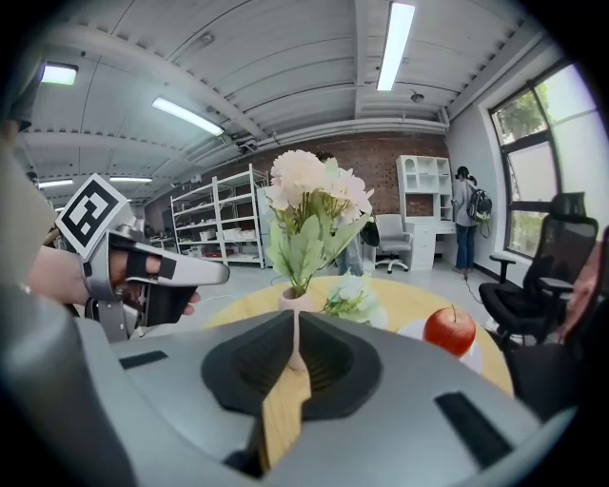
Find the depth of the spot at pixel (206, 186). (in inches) 106.0
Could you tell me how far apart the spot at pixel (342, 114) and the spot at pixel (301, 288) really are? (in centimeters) 328.6
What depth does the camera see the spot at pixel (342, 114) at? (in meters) 2.149
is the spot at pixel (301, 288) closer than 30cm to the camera yep
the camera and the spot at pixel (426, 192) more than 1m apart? yep
